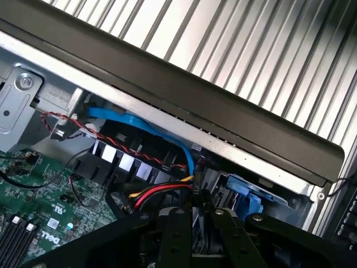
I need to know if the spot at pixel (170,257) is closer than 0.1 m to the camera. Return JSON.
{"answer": true}
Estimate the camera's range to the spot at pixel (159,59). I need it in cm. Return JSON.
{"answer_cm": 16.7}
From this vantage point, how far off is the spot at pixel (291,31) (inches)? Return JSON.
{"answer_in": 14.2}
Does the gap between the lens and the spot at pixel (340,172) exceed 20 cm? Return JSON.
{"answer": true}
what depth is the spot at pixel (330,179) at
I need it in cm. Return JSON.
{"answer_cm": 15.9}
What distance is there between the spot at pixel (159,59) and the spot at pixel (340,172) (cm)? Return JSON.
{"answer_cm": 33.7}
